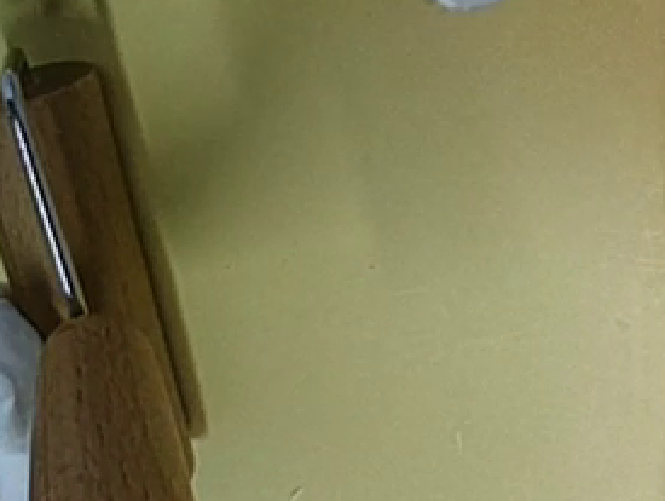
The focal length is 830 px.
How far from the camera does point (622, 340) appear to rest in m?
0.15

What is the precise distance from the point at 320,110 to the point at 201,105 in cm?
2.5

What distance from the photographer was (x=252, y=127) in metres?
0.15

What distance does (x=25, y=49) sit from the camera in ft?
0.54

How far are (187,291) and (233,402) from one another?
0.03 meters

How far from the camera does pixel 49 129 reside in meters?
0.15

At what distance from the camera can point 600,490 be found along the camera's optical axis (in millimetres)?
169

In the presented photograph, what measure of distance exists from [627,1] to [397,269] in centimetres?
6.7

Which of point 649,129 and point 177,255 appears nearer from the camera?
point 649,129

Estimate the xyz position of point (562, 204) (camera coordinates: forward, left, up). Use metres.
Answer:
(0.142, -0.040, 0.007)

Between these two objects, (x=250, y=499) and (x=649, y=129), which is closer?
(x=649, y=129)

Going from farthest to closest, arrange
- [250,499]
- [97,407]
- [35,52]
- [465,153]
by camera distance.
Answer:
1. [250,499]
2. [35,52]
3. [465,153]
4. [97,407]

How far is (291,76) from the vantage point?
0.15 metres

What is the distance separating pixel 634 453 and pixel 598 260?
1.79 inches

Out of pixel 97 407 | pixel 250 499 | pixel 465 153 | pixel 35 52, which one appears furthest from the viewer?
pixel 250 499

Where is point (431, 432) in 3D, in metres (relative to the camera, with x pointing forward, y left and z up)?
(0.178, -0.022, -0.039)

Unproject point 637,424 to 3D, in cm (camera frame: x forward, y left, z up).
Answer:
(15.8, -6.1, -3.5)

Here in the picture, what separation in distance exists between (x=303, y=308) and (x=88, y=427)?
6.9 cm

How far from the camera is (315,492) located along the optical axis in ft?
0.66

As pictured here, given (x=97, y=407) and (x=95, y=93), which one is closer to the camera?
(x=97, y=407)

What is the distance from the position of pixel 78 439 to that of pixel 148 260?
0.08m

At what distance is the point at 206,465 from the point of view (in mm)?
212

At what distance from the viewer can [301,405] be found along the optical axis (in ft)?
0.62
